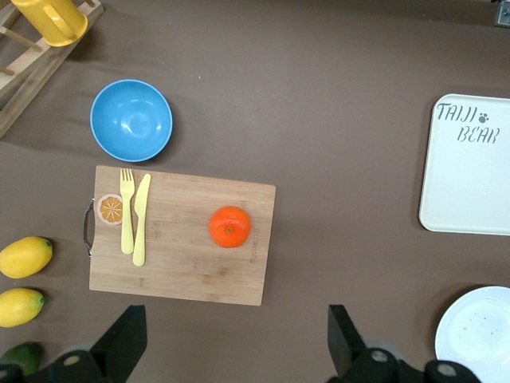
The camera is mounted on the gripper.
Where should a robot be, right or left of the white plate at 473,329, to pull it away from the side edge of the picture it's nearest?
left

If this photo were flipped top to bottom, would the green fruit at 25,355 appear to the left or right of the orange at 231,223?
left

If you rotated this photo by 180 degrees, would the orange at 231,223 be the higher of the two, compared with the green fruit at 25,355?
no

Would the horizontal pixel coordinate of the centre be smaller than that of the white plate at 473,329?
yes

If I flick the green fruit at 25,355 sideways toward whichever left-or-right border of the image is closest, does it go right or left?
left

